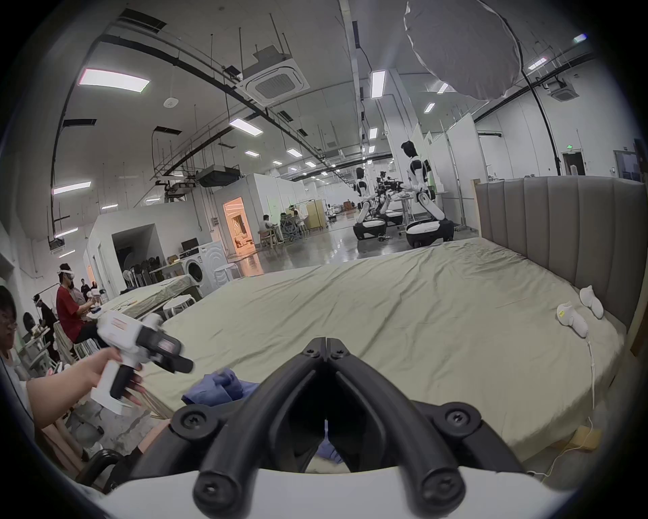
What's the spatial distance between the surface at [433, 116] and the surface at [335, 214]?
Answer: 6.53 m
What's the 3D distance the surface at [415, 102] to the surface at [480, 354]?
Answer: 8.99 m
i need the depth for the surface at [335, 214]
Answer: 7.90 m
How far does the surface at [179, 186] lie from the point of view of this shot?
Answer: 5.87 m
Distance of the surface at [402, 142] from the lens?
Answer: 5.17 m
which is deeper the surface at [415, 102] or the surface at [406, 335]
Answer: the surface at [415, 102]
